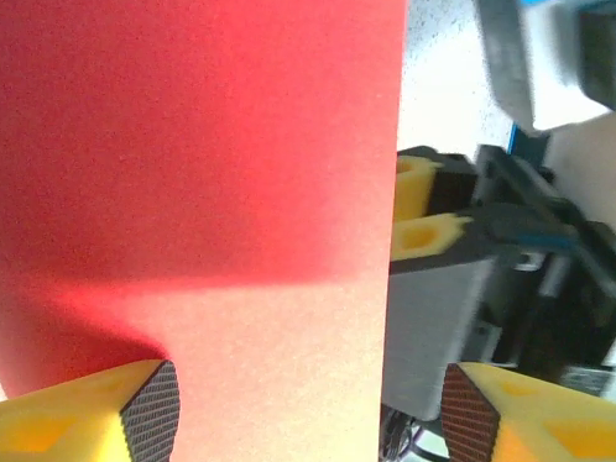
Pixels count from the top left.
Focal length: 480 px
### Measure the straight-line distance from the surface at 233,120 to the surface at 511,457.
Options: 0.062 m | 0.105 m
0.062 m

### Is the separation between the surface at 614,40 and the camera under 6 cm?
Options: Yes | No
No

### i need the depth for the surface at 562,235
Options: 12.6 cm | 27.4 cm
12.6 cm

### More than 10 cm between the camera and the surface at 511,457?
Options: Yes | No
No

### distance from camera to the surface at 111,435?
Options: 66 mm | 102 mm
66 mm

